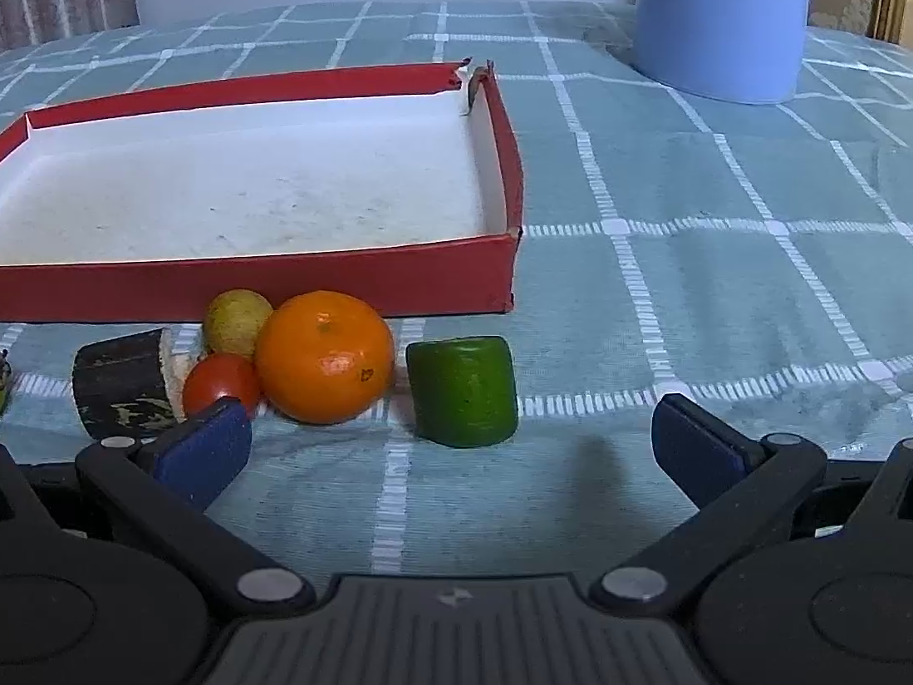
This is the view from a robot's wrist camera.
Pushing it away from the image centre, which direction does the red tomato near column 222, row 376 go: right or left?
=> left
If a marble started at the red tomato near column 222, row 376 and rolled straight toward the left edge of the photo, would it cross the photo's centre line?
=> no
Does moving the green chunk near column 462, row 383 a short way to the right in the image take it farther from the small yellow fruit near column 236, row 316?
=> yes
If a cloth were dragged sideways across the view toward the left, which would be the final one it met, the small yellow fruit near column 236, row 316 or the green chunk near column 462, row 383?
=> the small yellow fruit
